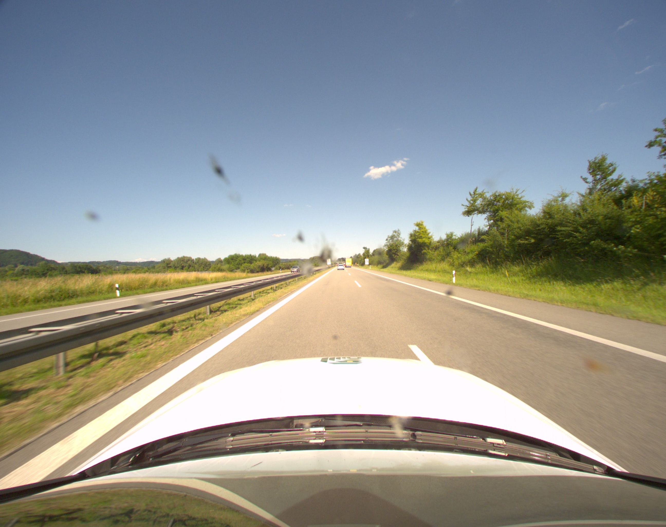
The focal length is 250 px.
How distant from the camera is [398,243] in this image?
5614 centimetres

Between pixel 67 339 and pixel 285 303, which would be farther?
pixel 285 303

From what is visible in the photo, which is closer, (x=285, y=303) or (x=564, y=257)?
(x=285, y=303)

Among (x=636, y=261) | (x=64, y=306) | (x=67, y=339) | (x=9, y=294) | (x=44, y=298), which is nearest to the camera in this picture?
(x=67, y=339)

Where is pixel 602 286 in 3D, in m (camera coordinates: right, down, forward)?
(10.76, 0.96, 10.13)

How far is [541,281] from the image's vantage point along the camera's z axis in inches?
521

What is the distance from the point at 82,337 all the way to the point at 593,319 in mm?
10476

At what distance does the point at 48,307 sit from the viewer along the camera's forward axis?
45.0 feet

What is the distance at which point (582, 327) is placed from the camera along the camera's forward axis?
5.58m

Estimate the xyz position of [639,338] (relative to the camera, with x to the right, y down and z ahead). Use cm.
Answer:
(577, 144, 475)

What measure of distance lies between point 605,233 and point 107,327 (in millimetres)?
17406

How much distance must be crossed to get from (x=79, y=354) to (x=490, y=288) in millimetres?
15216

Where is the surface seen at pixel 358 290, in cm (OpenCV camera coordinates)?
(116, 158, 1415)

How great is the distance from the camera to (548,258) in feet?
47.3

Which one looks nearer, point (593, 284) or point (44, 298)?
point (593, 284)

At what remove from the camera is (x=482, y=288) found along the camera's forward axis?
13482mm

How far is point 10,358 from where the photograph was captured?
2.80 metres

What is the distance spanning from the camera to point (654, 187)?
8624mm

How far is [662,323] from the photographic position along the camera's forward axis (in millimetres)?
5880

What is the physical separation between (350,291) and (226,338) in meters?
9.03

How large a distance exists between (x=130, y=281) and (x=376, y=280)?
23845 mm

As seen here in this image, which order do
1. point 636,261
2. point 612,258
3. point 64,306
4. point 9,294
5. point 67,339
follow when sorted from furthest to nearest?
point 9,294 → point 64,306 → point 612,258 → point 636,261 → point 67,339

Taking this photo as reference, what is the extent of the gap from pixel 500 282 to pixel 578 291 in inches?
197
